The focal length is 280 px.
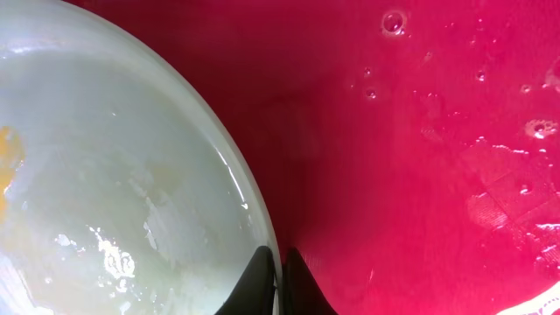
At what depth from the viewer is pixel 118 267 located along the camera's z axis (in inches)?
4.88

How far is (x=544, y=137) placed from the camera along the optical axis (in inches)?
3.16

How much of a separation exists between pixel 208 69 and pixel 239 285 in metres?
0.070

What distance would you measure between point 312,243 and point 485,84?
73 millimetres

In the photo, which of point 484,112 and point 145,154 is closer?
point 484,112

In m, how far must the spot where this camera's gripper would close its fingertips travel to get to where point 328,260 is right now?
0.020

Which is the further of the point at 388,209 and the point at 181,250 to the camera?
the point at 181,250

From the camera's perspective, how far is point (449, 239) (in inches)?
3.57

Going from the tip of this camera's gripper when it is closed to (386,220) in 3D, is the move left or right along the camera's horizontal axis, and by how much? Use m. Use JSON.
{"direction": "right", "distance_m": 0.036}

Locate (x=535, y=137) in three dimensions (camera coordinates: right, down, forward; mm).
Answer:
(74, -5, 81)

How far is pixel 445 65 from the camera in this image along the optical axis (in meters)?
0.083

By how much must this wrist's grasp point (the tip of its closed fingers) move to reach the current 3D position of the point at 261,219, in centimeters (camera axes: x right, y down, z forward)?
(-0.6, -1.1, 1.2)

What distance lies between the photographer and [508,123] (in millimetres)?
82

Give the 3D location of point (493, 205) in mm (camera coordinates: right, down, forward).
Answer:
(66, 15, 86)

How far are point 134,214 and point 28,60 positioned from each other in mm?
74

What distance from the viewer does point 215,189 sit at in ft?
0.357

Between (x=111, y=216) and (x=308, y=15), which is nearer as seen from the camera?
(x=308, y=15)

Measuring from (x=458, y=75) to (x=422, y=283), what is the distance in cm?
6.8

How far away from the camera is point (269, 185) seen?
0.102 meters

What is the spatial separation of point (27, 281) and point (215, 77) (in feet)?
0.431

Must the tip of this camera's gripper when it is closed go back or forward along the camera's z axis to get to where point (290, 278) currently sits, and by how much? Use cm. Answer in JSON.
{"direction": "back", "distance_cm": 2.4}

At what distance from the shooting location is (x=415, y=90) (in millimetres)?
86

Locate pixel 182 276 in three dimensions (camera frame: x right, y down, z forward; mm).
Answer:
(-40, 51, 119)

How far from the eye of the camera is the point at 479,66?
0.265 ft

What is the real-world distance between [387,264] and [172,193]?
84 mm
